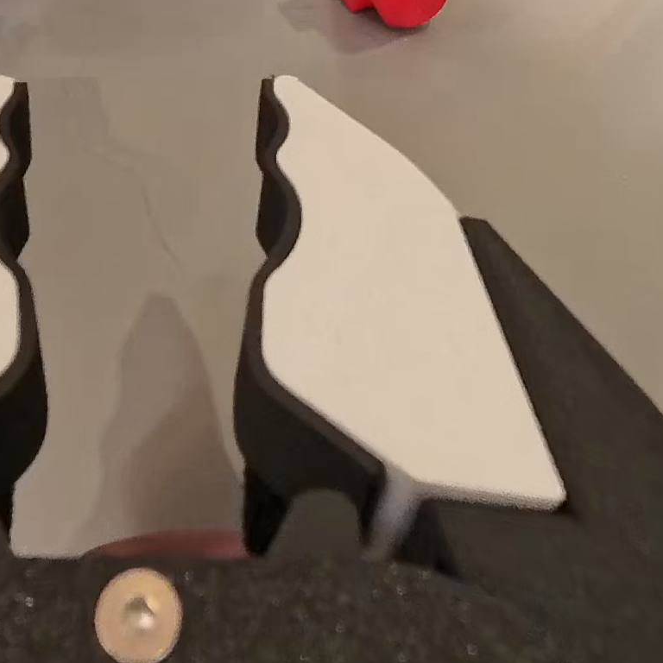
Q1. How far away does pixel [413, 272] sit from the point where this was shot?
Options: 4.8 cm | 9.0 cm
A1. 9.0 cm

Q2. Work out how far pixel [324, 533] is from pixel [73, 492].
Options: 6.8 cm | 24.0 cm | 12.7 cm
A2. 12.7 cm

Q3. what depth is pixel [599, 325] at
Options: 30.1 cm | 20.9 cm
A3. 20.9 cm

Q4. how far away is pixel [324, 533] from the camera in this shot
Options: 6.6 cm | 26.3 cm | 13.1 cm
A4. 6.6 cm

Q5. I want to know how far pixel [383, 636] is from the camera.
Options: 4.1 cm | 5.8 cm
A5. 5.8 cm

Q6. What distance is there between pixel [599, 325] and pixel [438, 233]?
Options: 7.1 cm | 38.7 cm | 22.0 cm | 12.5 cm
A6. 12.5 cm

